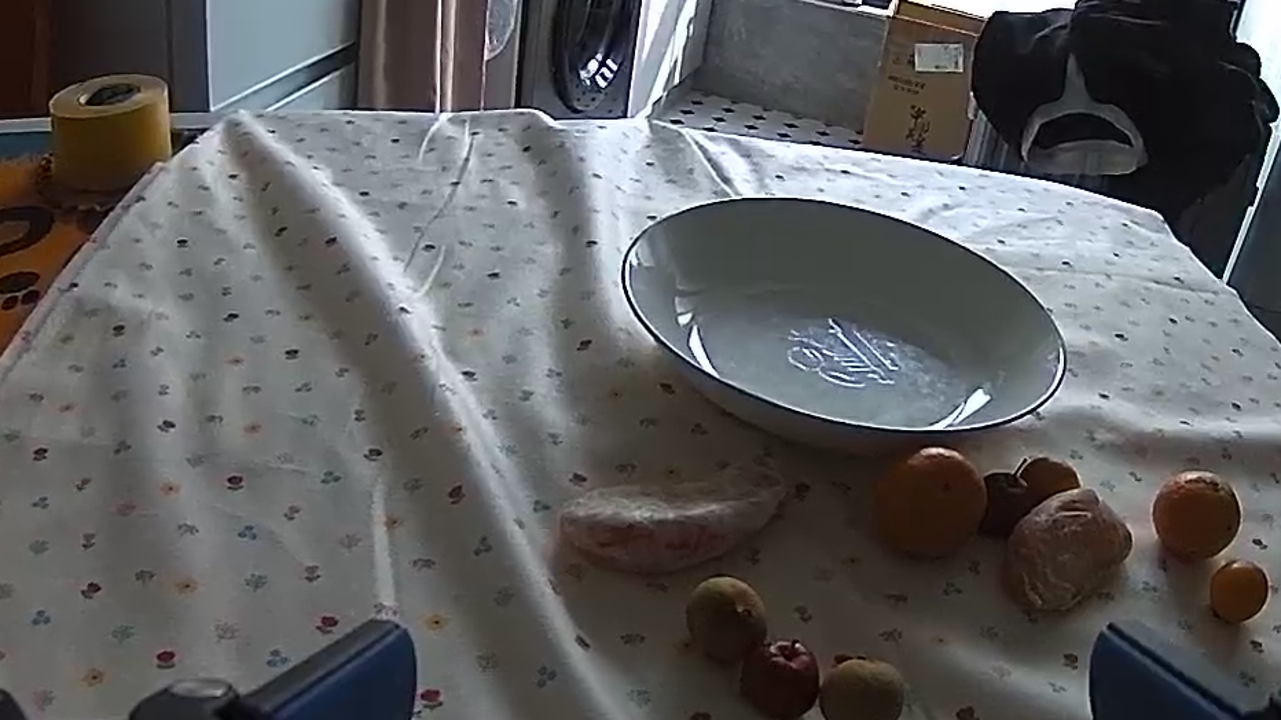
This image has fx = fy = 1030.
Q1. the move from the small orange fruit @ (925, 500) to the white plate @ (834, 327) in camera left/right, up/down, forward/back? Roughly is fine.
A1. 23 millimeters left; 70 millimeters up; 135 millimeters forward.

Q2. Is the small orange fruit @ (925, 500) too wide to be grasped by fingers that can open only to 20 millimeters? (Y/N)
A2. Y.

